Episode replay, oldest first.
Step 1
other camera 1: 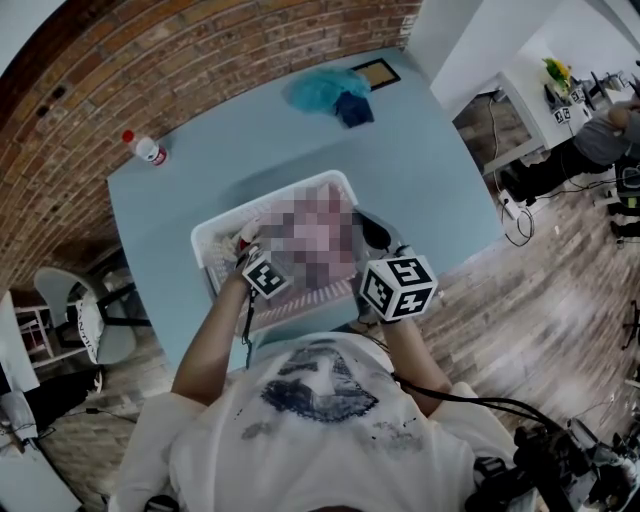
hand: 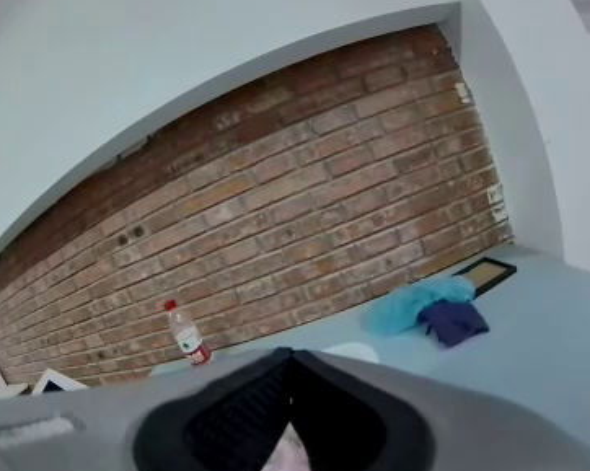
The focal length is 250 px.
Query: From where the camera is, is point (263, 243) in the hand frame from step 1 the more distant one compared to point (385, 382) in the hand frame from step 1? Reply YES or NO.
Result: YES
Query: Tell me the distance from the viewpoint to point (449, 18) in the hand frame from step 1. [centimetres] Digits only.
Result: 47.6
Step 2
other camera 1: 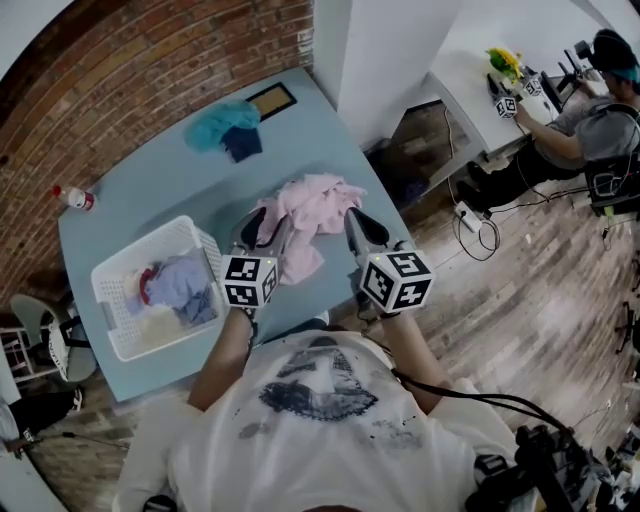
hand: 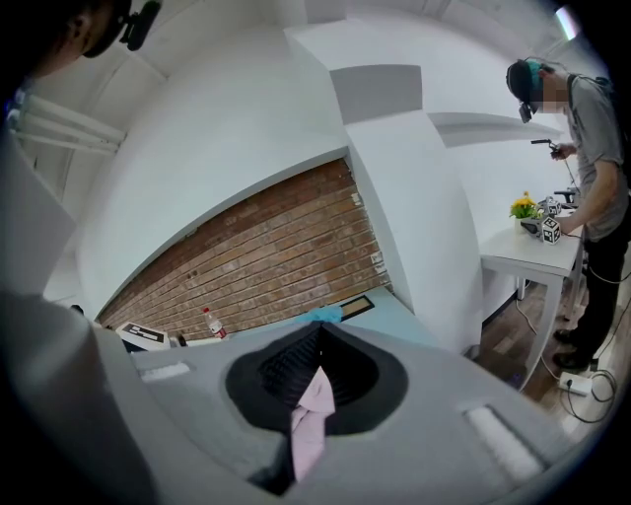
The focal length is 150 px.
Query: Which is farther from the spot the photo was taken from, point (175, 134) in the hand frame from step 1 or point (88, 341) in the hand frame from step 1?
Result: point (88, 341) in the hand frame from step 1
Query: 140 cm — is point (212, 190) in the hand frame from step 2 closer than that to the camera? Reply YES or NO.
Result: YES
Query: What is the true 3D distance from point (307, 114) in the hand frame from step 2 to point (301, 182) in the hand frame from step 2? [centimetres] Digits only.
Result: 32.3
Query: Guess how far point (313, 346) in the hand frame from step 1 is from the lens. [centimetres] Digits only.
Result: 58.8
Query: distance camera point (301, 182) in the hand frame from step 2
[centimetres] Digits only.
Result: 70.6
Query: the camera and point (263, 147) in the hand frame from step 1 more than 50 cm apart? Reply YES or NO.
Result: YES
